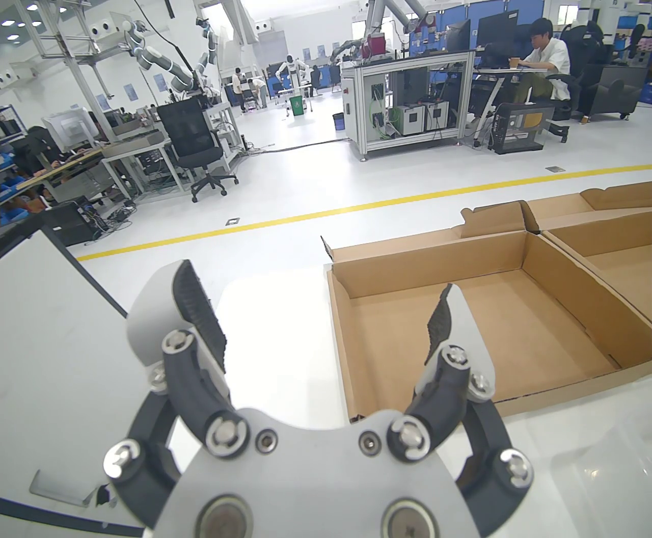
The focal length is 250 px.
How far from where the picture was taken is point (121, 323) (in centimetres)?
51.7

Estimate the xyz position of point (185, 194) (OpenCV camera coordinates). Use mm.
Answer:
(-1701, -1007, 3078)

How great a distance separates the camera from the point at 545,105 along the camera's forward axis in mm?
2235

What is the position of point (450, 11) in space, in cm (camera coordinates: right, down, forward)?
(152.9, -299.7, 251.7)

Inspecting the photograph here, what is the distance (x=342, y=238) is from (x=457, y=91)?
2.398 m

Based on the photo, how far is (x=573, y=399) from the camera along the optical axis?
0.220m

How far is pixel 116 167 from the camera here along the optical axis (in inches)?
126.46

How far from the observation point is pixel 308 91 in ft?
18.084

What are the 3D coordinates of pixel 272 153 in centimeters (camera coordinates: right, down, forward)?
(-70.4, -185.5, 375.8)

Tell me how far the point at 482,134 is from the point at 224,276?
328.0 centimetres

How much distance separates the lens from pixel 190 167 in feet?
9.019

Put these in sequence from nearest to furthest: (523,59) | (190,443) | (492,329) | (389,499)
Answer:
(389,499) → (190,443) → (492,329) → (523,59)

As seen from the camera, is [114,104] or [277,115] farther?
[277,115]

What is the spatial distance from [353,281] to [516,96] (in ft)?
10.956

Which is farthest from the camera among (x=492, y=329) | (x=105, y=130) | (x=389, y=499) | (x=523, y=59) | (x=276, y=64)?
(x=276, y=64)

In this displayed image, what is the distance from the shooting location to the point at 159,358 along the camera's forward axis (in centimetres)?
8.4

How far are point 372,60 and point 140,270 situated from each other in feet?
9.921

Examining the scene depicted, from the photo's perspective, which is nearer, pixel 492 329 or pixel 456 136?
pixel 492 329

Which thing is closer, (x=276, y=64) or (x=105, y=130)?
(x=105, y=130)

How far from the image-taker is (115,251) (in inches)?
89.96

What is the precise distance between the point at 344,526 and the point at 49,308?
554mm

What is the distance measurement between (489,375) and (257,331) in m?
0.359

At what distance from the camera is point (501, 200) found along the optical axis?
180.7cm
